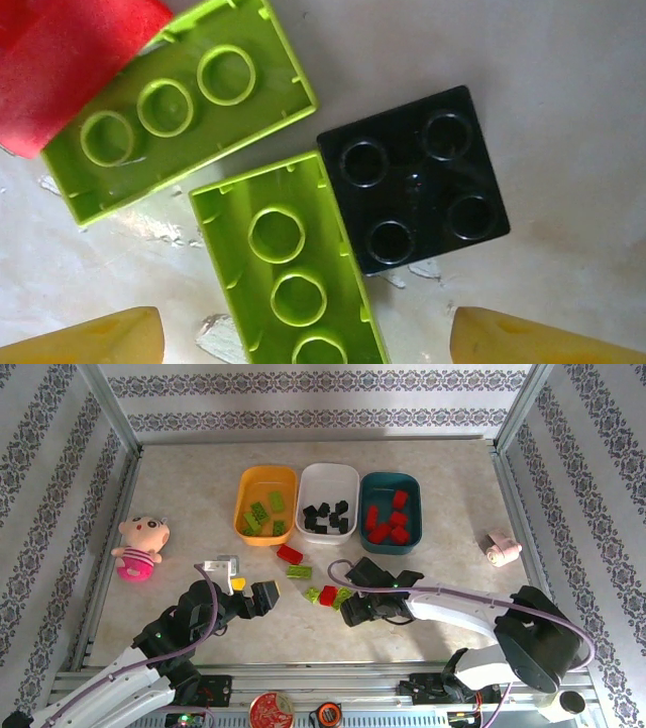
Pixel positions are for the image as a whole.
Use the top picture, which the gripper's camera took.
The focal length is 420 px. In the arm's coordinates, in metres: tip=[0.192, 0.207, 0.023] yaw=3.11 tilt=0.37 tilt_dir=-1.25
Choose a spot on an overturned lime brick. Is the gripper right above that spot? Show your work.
Overturned lime brick: pixel (296, 295)
Spot straight below the gripper: (310, 318)
Gap right in the picture ≈ -0.004 m
Gap up in the picture ≈ 0.004 m
Picture right, in the arm's axes = (cos(yaw), sin(yaw)) = (cos(3.11), sin(3.11)) = (-1.000, 0.032)
Picture up, in the arm's axes = (-sin(yaw), cos(yaw)) = (-0.032, -1.000)
Move = gap right × picture right + gap up × picture up = -0.004 × (-1.000, 0.032) + 0.004 × (-0.032, -1.000) = (0.004, -0.004) m
New position = tip + move = (0.192, 0.207) + (0.004, -0.004) = (0.196, 0.203) m
Length of the move = √(0.004² + (-0.004)²) = 0.006 m
Lined up (within 0.02 m)? 0.006 < 0.02, so yes
